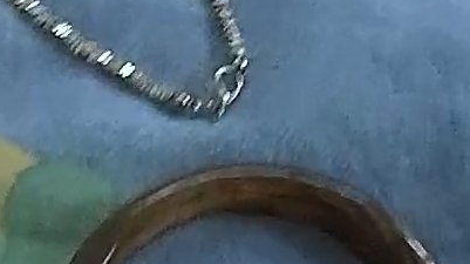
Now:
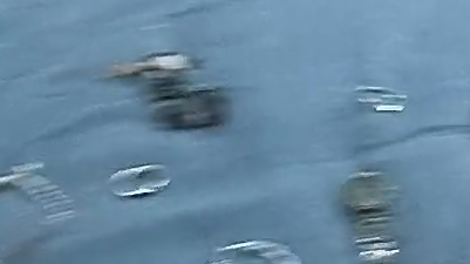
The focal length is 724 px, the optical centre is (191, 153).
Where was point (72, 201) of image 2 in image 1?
out of view
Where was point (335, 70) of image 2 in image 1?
out of view
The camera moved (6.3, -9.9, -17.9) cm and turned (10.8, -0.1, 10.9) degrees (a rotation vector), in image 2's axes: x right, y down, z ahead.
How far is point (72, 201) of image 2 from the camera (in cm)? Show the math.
In image 1: out of view, so can't triangulate
Estimated depth ≈ 40.7 cm
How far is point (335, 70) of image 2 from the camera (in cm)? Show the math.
In image 1: out of view, so can't triangulate
Estimated depth ≈ 46.3 cm
